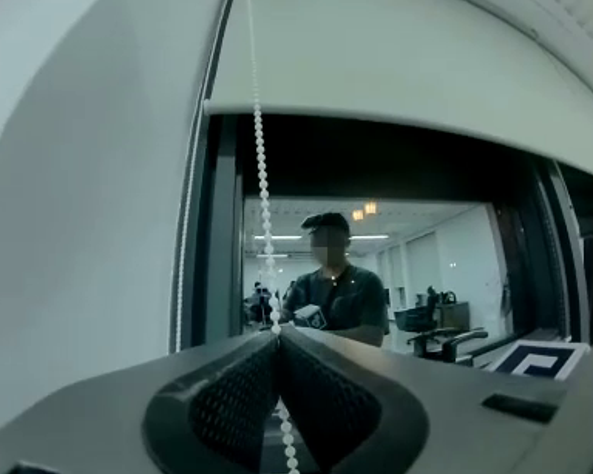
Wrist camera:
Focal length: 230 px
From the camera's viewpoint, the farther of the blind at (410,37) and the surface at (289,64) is the blind at (410,37).
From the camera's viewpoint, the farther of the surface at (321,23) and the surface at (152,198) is the surface at (321,23).
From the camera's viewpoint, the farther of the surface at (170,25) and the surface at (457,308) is the surface at (457,308).
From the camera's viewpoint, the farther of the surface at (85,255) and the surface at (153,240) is the surface at (153,240).
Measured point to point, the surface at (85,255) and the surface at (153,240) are 9.5 centimetres apart.
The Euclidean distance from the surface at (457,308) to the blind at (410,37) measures 464.0 centimetres.
